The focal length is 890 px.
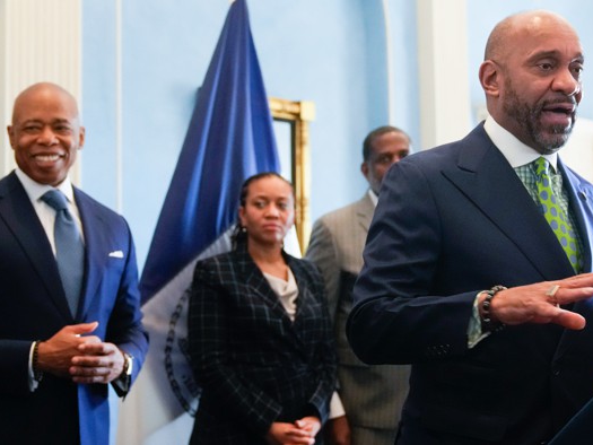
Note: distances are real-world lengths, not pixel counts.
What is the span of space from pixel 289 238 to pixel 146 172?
0.87 meters

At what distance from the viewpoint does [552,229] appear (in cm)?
143

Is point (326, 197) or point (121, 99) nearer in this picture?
point (121, 99)

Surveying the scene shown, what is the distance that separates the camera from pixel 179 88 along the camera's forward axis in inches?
162

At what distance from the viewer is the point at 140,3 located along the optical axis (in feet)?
13.2

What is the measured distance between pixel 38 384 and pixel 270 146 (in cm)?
163

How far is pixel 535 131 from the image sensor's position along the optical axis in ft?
4.85

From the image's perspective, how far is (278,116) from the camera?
4.37 m

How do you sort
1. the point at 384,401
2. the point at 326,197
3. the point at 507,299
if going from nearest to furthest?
1. the point at 507,299
2. the point at 384,401
3. the point at 326,197

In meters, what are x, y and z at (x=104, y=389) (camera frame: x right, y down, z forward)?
(-0.45, 0.39, 2.15)

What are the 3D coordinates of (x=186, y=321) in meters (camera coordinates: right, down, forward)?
(-0.36, 0.33, 2.99)

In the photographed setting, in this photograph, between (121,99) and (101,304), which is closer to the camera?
(101,304)

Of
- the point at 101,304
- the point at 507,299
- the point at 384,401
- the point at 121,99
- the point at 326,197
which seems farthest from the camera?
the point at 326,197

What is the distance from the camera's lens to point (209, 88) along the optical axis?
3.38m

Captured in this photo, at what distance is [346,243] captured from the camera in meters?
2.97

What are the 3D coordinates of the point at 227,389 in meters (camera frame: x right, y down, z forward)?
(-0.20, 0.48, 2.60)

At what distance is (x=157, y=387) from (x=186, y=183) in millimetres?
722

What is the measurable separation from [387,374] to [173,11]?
7.07ft

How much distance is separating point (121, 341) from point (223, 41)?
151 cm

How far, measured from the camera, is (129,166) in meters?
3.88

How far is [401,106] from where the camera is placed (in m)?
4.72

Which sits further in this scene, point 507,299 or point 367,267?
point 367,267

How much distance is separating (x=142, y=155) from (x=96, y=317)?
6.05 ft
